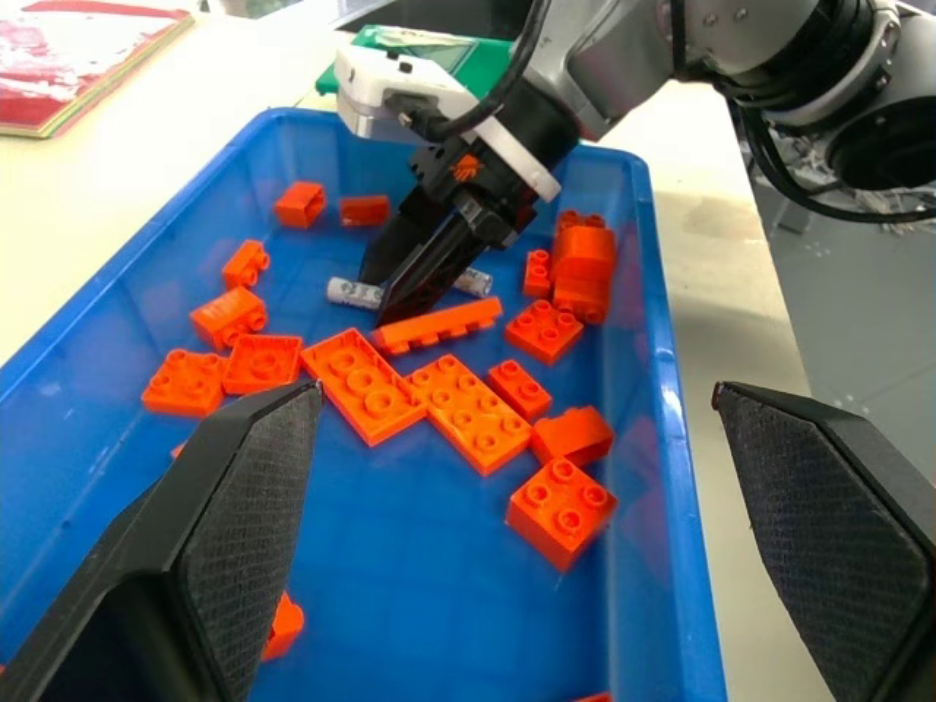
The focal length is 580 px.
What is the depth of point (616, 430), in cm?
24.0
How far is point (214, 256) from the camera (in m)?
0.296
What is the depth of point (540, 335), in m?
0.286
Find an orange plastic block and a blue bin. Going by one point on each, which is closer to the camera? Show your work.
Orange plastic block: pixel (483, 427), depth ≈ 24.5 cm
Blue bin: pixel (427, 600), depth ≈ 20.5 cm
Compare the depths: 20.5 < 24.5
Answer: blue bin
